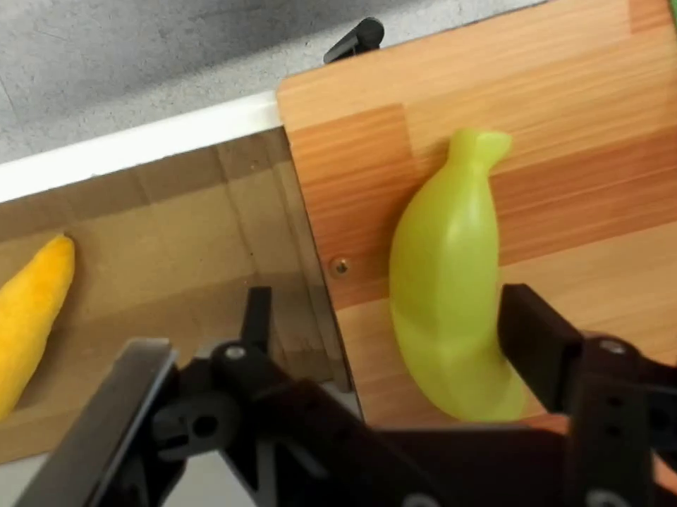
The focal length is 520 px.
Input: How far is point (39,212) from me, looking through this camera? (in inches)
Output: Roughly 9.5 in from the viewpoint.
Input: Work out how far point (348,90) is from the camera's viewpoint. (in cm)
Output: 15.4 cm.
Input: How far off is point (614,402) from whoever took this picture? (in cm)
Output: Around 9.1 cm.
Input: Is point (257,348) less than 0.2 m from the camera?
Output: yes
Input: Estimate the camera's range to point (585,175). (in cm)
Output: Its depth is about 16.8 cm.
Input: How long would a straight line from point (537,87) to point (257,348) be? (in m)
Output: Close to 0.114 m.
